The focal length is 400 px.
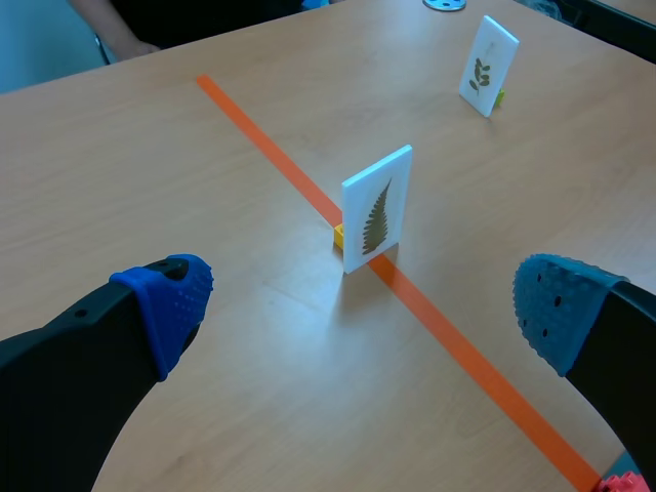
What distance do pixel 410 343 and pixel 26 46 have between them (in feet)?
3.38

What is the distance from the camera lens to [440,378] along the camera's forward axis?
30.1cm

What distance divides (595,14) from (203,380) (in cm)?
89.6

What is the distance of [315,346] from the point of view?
1.029 ft

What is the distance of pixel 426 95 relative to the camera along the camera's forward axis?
0.52m

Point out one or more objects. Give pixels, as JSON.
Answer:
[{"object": "small yellow brick", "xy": [338, 237]}]

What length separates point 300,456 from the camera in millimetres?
267

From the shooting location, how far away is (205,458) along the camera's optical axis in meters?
0.27

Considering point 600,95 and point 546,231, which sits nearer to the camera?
point 546,231

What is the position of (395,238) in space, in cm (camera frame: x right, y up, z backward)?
(5.8, 1.5, -36.6)

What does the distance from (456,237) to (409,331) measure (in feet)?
0.37

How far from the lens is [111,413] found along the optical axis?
79 millimetres

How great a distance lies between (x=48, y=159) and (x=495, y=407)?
493 millimetres

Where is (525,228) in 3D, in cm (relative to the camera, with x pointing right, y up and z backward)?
(19.0, 2.6, -39.5)

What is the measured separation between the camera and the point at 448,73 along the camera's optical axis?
55.8cm

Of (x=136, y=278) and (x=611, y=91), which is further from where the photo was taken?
(x=611, y=91)

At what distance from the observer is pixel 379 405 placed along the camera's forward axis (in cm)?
28.9

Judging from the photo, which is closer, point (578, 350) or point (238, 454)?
point (578, 350)
